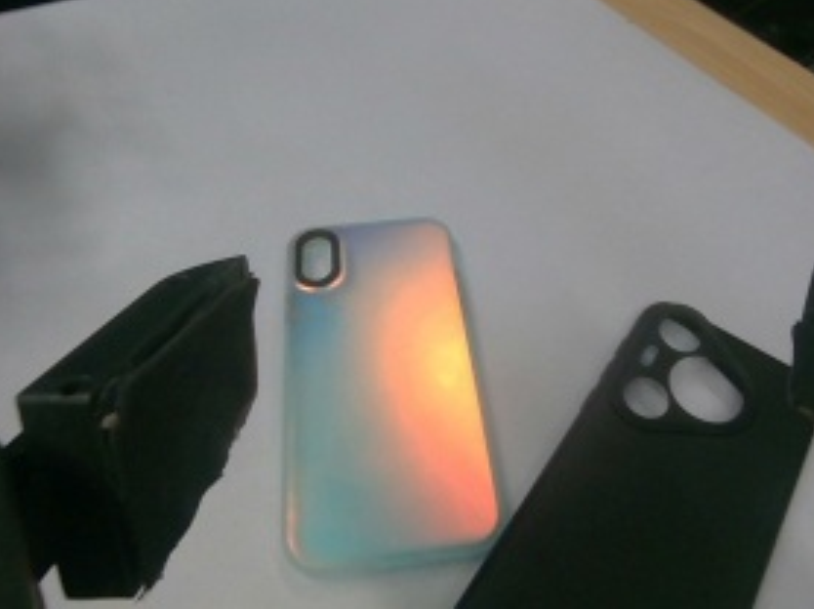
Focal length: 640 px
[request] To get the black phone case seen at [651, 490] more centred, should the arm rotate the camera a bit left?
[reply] no
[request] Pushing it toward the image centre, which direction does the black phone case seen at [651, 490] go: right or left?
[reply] left
